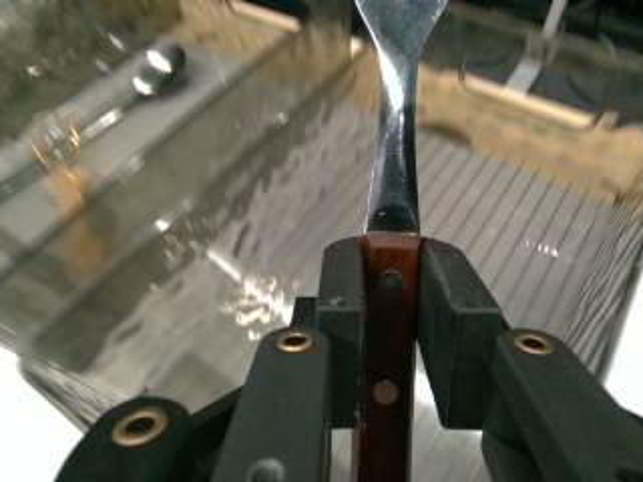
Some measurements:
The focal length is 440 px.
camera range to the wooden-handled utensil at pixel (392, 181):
90 millimeters
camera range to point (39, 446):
200 millimeters
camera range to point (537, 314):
212 millimeters
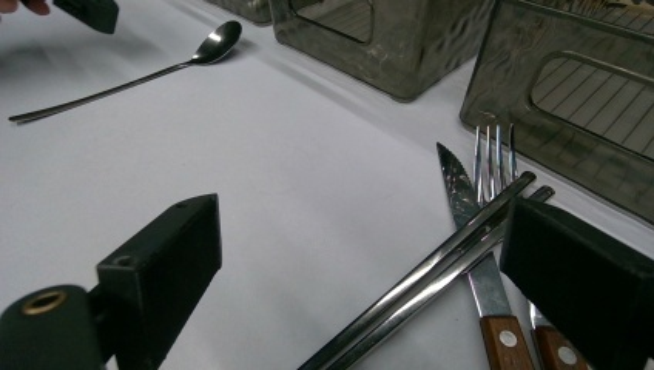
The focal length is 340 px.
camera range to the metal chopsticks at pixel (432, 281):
143 millimeters
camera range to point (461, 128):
211 millimeters
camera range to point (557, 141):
169 millimeters
